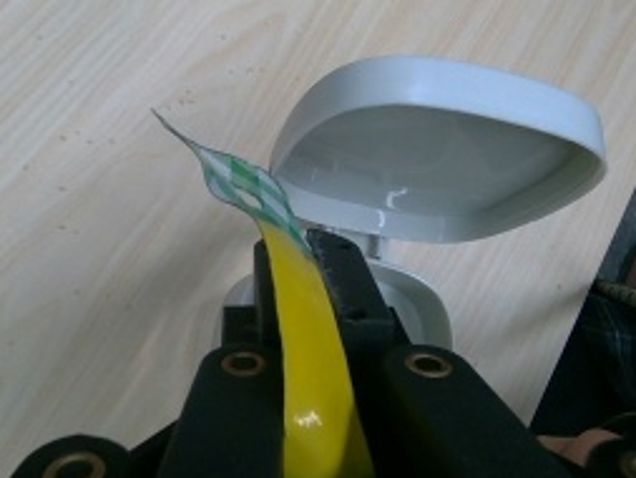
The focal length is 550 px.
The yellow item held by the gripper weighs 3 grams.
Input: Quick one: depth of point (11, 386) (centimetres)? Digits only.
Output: 22.8
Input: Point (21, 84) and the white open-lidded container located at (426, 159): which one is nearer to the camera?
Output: white open-lidded container located at (426, 159)
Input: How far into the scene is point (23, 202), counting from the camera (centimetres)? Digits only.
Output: 24.5
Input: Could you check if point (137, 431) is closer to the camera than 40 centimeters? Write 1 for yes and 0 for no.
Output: 1
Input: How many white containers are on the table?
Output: One
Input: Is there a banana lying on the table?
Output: No, there is no banana on the table.
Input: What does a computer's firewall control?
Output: Network traffic in and out
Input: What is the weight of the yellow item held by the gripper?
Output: 3 grams
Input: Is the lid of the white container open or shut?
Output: Open
